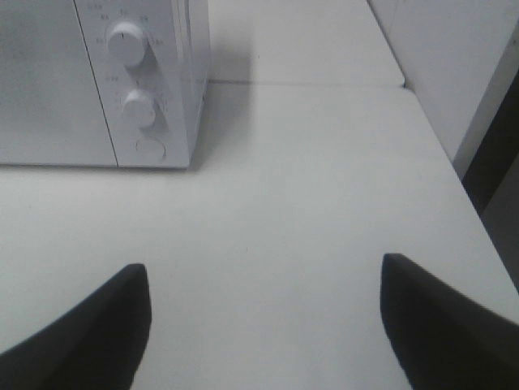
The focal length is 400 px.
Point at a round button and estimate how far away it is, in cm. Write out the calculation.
Location: (126, 40)
Endpoints: (114, 55), (141, 28)
Span in the image = √((141 − 114)² + (55 − 28)²) = 38 px
Physical span ≈ 3.8 cm
Depth = focal length × physical span / span in the image = 400 × 3.8 / 38 = 40.0 cm
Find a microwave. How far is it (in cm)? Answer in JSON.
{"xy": [103, 77], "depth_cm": 43.8}
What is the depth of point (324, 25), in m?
0.892
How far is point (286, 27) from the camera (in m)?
0.875
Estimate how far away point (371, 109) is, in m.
0.667
